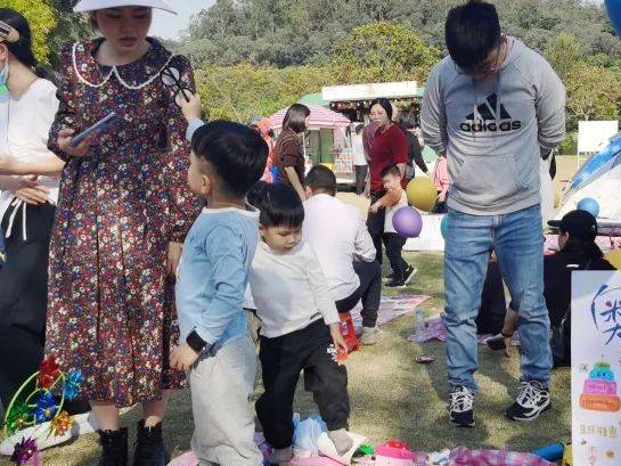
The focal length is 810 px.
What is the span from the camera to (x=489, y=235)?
409 centimetres

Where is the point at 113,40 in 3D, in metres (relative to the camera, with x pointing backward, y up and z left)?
(-3.49, 0.79, 0.80)

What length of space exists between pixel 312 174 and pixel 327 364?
77.0 inches

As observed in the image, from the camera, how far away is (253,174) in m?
3.10

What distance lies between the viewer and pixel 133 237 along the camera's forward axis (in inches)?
138

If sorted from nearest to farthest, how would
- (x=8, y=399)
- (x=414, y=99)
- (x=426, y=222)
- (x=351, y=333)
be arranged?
(x=8, y=399) < (x=351, y=333) < (x=426, y=222) < (x=414, y=99)

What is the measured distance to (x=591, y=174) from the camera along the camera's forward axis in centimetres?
1130

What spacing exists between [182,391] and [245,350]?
7.06 ft

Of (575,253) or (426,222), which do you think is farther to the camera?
(426,222)

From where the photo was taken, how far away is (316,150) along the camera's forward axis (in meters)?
22.9

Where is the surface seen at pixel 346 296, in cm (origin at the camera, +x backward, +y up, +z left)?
(-496, -39, -23)

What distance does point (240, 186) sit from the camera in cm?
311

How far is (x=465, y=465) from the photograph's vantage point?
3.75 meters

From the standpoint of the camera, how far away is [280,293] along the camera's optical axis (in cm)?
369

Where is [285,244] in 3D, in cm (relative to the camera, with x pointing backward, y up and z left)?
(-368, -5, 11)

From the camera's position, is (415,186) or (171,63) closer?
(171,63)

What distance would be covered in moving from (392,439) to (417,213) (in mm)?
3393

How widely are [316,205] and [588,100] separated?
37618 millimetres

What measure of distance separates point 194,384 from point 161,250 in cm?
70

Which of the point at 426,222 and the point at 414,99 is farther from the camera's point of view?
the point at 414,99

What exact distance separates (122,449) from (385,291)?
4.50 m

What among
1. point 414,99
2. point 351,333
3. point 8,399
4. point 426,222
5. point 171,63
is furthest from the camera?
point 414,99

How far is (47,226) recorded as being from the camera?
409cm
